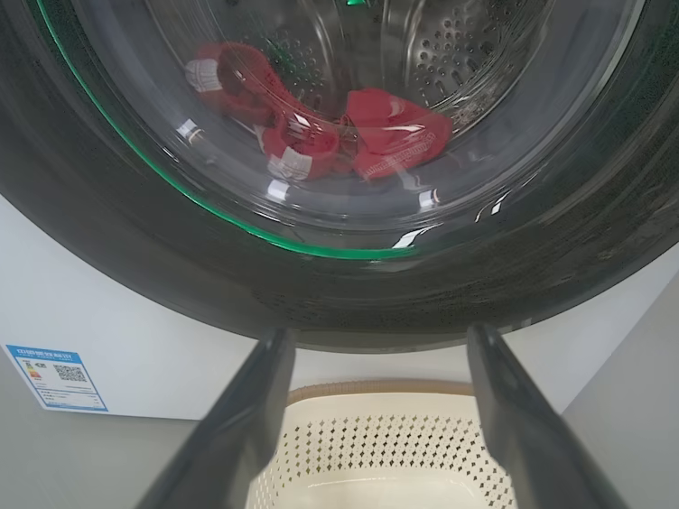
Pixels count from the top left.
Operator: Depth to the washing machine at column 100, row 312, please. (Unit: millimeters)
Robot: 392
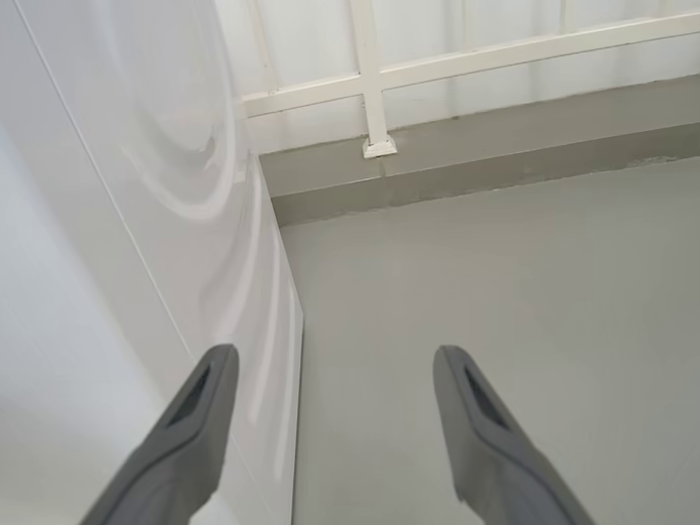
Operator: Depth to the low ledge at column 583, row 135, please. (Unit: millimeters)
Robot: 963
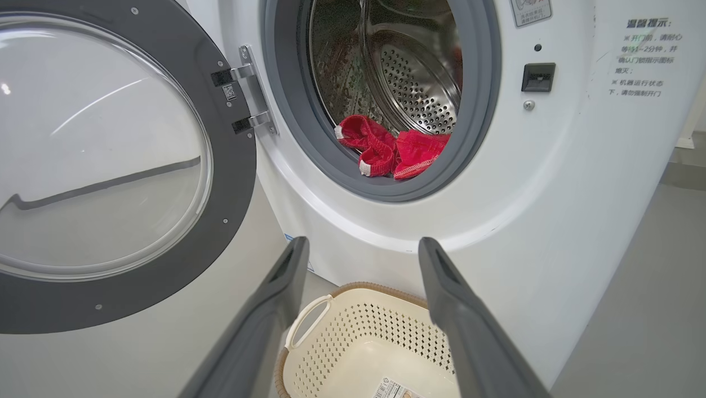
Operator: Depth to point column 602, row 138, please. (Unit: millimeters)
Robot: 201
